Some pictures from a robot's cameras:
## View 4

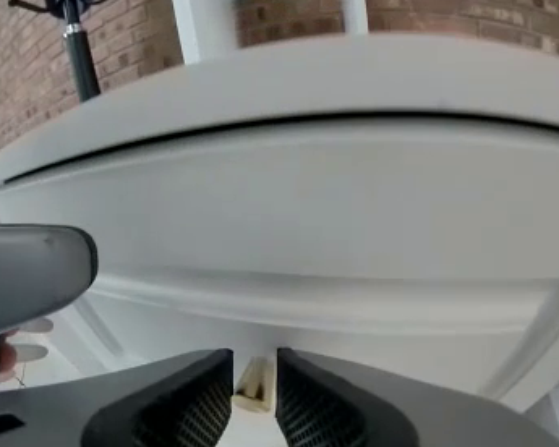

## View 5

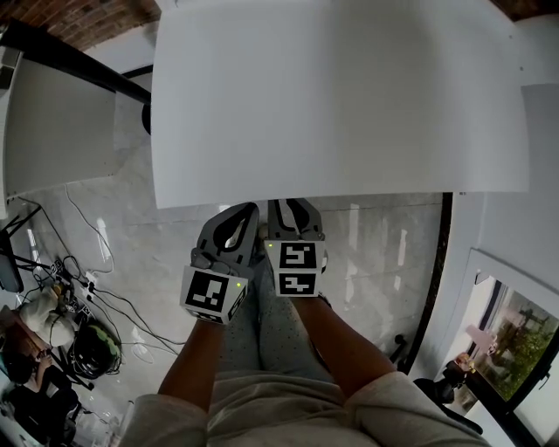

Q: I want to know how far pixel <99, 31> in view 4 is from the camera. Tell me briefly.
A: Around 59.8 cm.
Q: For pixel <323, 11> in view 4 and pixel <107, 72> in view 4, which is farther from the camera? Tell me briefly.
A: Pixel <107, 72> in view 4 sits farther back.
